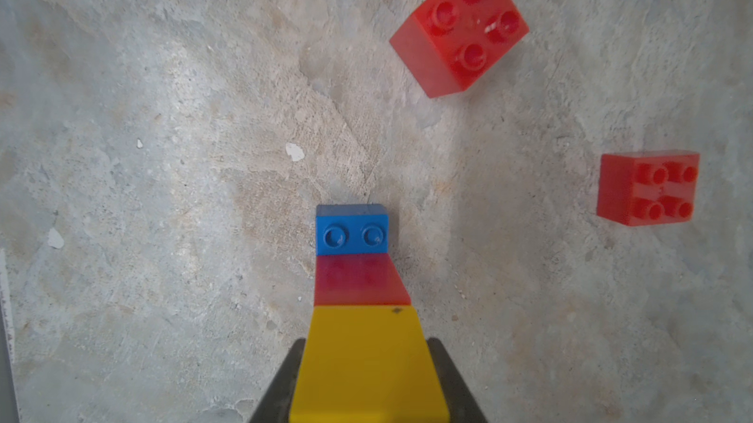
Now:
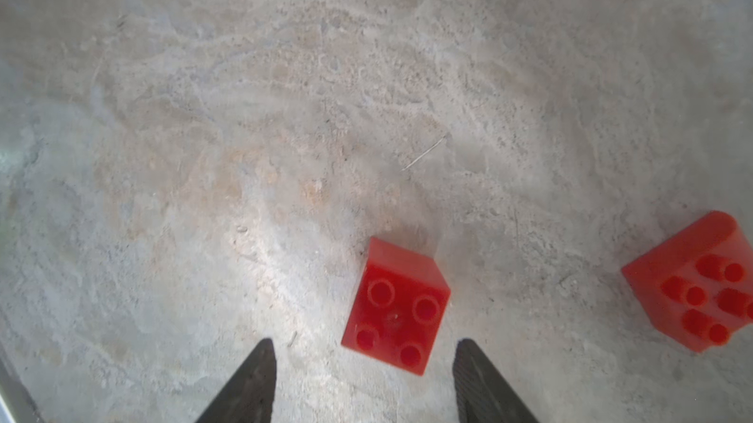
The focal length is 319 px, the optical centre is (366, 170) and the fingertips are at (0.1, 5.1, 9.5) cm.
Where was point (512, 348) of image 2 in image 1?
[495, 169]
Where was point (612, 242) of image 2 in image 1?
[608, 130]
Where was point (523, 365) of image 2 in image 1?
[494, 188]
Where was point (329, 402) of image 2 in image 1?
[316, 125]
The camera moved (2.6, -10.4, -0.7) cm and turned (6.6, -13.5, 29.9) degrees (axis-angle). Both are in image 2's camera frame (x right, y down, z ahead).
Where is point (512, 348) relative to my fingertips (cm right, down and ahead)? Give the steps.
In image 1: (495, 169)
Lens distortion: small
With the camera's turn undone = (495, 169) rotated by (-6.6, 13.5, -29.9) degrees = (578, 113)
Disparity in y = 113 - 348 = -235 px
Pixels from centre = 113 - 170 = -57 px
Depth = (focal length * move down - pixels from centre * move ahead) / disparity = (319 * (-10.4) - (-57) * (-0.7)) / (-235) = (-3317.6 - 39.9) / (-235) = -3357.5 / (-235) = 14.3 cm
Right of the camera: about 6.6 cm
Down from the camera: about 7.4 cm
Offset = (right, down, depth) - fingertips = (6.6, 7.4, 14.3) - (0.1, 5.1, 9.5) = (6.5, 2.3, 4.8) cm
Between the fingers? no
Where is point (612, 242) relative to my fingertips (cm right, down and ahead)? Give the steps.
In image 1: (608, 130)
Lens distortion: small
With the camera's turn undone = (608, 130) rotated by (-6.6, 13.5, -29.9) degrees = (681, 2)
Disparity in y = 2 - 242 = -240 px
Pixels from centre = 2 - 170 = -168 px
Depth = (focal length * move down - pixels from centre * move ahead) / disparity = (319 * (-10.4) - (-168) * (-0.7)) / (-240) = (-3317.6 - 117.6) / (-240) = -3435.2 / (-240) = 14.3 cm
Right of the camera: about 11.1 cm
Down from the camera: about 3.0 cm
Offset = (right, down, depth) - fingertips = (11.1, 3.0, 14.3) - (0.1, 5.1, 9.5) = (11.0, -2.1, 4.8) cm
Between the fingers? no
